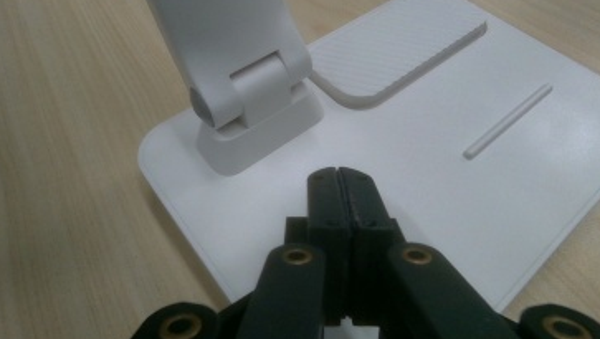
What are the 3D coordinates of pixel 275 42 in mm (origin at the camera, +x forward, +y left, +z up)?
(110, 7, 39)

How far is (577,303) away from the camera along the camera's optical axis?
11.1cm

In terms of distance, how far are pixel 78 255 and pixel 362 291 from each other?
105 millimetres

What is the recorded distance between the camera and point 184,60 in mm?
100

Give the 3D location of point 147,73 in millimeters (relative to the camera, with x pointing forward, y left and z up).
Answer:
(180, 76, 48)

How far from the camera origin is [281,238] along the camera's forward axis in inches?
4.42

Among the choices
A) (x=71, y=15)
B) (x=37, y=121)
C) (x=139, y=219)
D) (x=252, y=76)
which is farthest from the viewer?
(x=71, y=15)

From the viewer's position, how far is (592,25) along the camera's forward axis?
19.4cm

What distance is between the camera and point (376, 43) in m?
0.153

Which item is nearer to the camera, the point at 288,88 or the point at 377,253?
the point at 377,253

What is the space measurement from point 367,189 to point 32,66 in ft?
0.626

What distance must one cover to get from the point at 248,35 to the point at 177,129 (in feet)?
0.162

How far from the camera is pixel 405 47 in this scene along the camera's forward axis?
0.498ft

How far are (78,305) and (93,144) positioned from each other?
0.069 meters

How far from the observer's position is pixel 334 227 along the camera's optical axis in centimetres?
7.5

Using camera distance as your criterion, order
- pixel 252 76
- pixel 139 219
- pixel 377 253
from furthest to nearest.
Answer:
pixel 139 219
pixel 252 76
pixel 377 253

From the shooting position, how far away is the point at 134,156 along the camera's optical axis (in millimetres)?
151

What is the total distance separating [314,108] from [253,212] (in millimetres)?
44

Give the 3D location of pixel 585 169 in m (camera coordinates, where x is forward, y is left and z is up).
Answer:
(0.124, -0.100, 0.000)

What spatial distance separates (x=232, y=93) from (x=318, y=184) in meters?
0.039

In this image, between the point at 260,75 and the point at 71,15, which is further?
the point at 71,15

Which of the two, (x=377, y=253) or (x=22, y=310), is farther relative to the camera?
(x=22, y=310)

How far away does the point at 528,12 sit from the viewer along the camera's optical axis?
7.96 inches
